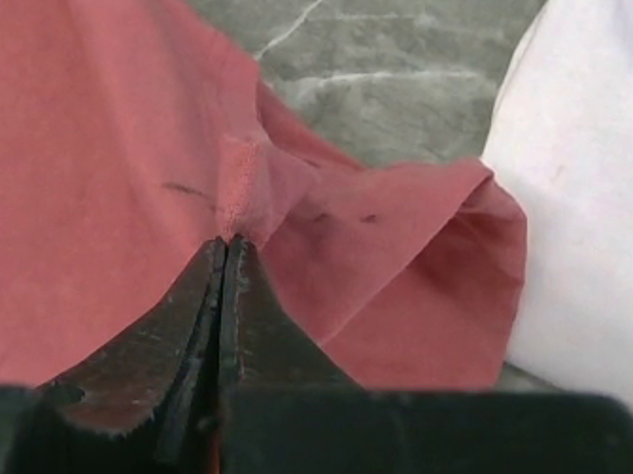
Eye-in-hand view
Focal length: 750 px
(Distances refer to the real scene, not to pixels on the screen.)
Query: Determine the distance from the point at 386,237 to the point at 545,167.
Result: Just about 3.7 in.
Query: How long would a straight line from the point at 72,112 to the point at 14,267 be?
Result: Looks like 2.9 in.
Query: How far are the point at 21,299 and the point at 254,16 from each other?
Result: Around 6.6 in, point to point.
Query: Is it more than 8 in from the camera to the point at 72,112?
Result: Yes.
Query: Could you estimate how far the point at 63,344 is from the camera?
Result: Looks like 12.5 in.
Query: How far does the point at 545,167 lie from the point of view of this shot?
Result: That's 12.3 in.
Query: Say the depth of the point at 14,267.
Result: The depth is 12.6 in.
